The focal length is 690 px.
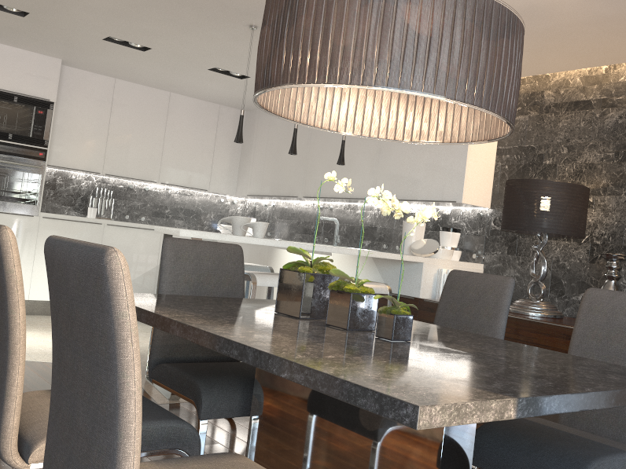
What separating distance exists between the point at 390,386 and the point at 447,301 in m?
1.78

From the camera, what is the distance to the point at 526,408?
4.29 feet

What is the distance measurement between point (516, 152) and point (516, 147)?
1.8 inches

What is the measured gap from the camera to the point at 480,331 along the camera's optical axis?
9.23 feet

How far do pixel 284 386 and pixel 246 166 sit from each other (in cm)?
621

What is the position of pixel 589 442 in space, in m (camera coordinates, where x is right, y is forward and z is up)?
(0.86, 2.09, -0.65)

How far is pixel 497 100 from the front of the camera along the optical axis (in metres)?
1.84

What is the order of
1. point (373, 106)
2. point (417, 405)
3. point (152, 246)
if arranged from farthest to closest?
1. point (152, 246)
2. point (373, 106)
3. point (417, 405)

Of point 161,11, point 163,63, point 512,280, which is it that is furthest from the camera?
point 163,63

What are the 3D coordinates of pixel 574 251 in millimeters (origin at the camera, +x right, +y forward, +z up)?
(1929, 4952, -130)

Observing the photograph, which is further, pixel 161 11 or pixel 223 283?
pixel 161 11

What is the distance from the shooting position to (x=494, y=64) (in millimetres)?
1822

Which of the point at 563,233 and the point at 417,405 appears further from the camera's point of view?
the point at 563,233

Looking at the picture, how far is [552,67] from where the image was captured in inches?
193

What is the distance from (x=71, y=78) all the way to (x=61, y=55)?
501 millimetres

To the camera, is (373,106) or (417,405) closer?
(417,405)

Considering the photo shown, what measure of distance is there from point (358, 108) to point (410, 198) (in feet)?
13.0

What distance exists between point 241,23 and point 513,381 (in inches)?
159

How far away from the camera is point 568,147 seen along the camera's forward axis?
16.7ft

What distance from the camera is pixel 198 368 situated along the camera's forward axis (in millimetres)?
2680

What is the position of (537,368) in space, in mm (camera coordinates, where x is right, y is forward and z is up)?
(565, 1705, -338)

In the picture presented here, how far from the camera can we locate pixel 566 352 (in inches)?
163

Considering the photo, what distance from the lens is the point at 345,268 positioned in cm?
601
